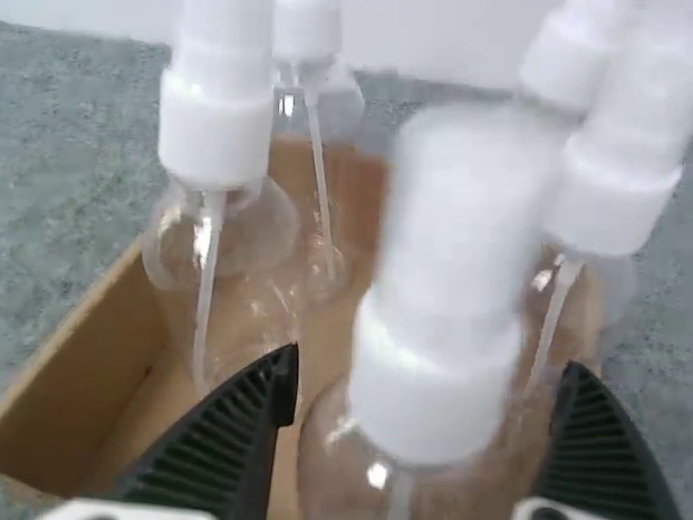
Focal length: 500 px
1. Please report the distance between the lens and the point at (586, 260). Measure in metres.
Roughly 0.117 metres.
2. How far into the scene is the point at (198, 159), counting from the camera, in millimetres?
Roughly 101 millimetres.
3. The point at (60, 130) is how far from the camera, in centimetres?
Roughly 29.8 centimetres.
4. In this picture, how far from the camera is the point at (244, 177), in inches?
Roughly 4.1 inches.
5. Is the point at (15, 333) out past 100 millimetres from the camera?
Yes.
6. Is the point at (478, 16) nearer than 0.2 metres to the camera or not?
No.
